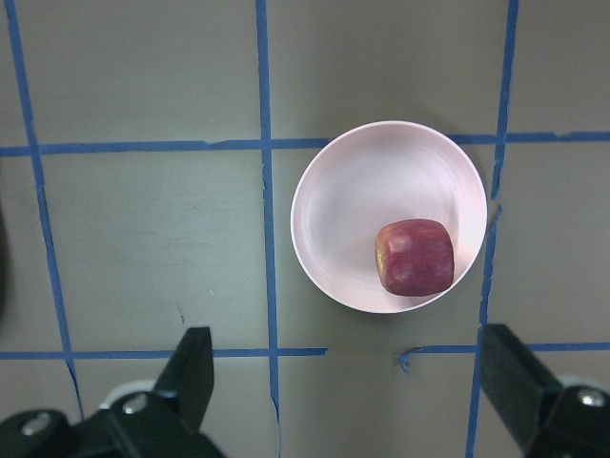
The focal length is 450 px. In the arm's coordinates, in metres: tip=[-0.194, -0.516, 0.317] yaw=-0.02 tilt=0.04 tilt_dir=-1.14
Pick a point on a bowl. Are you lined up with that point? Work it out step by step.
Bowl: pixel (386, 172)
Going straight down, the gripper lands at: (325, 193)
Error right in the image ~ 0.063 m
Error up in the image ~ 0.019 m
Image right, in the arm's axes = (cos(yaw), sin(yaw)) = (cos(-0.02), sin(-0.02)) = (1.000, -0.020)
Image up, in the arm's axes = (-sin(yaw), cos(yaw)) = (0.020, 1.000)
Move = error right * image right + error up * image up = 0.063 * (1.000, -0.020) + 0.019 * (0.020, 1.000) = (0.063, 0.018) m
Goal = tip + move = (-0.194, -0.516) + (0.063, 0.018) = (-0.131, -0.498) m
Distance to move = sqrt(0.063**2 + 0.018**2) = 0.066 m
Lined up (within 0.02 m)? 0.066 >= 0.02, so no
